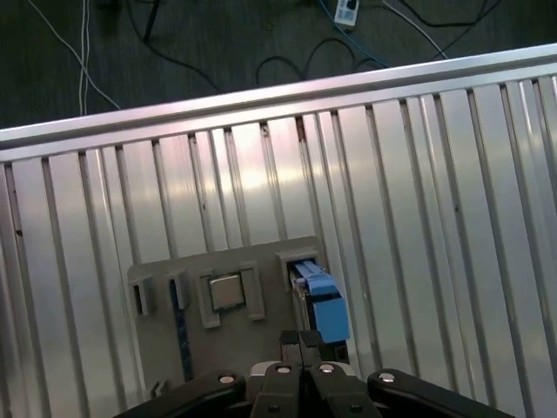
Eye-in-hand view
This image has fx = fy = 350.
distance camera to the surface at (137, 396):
36.5 centimeters
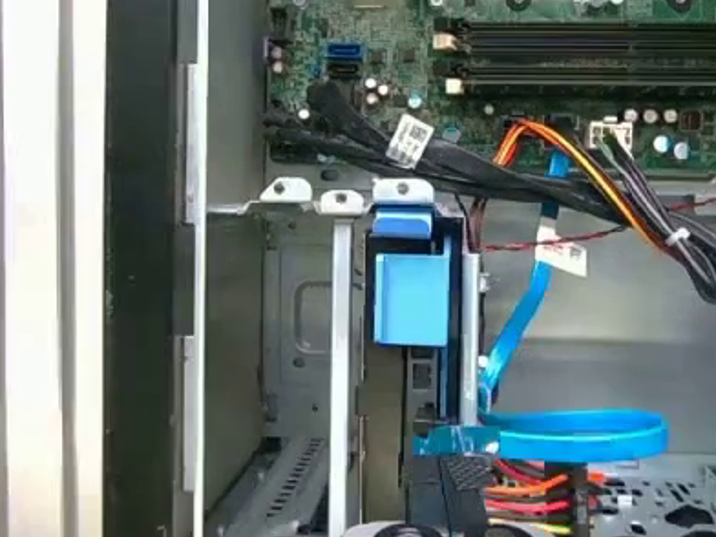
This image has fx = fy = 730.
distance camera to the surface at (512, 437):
20.8 centimeters
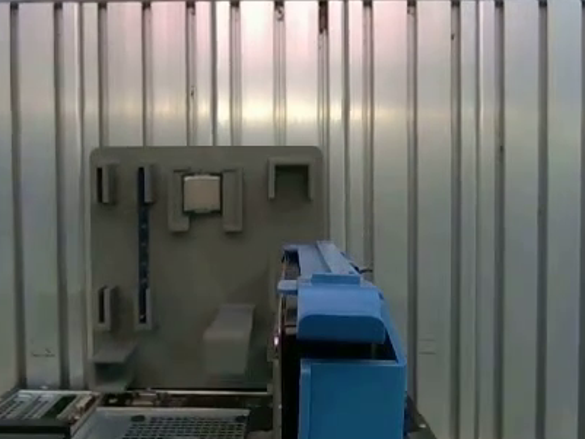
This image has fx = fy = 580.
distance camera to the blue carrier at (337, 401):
11.4 centimeters
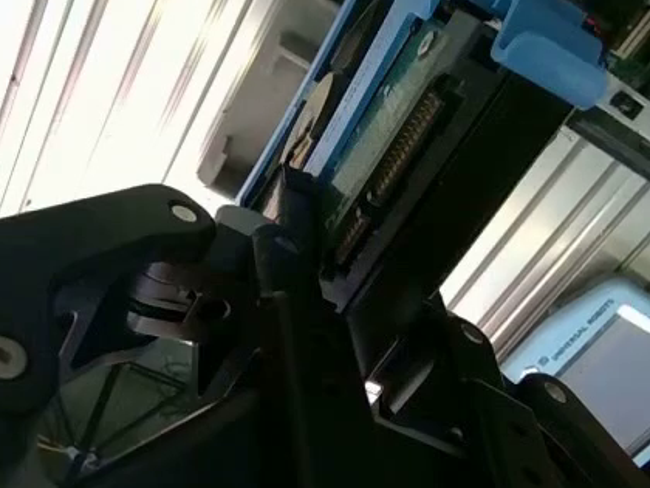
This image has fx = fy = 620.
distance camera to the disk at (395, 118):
12.8 centimeters
